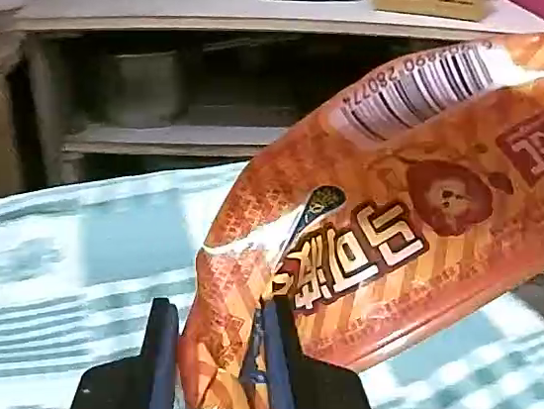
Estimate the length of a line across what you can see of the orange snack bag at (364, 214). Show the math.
Physical span ≈ 5.6 cm
Edges: (300, 123), (443, 327)
Span in pixels = √((443 - 300)² + (327 - 123)²) = 249 px
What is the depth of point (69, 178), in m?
0.885
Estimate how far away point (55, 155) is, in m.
0.862
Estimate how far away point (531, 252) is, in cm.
11.6
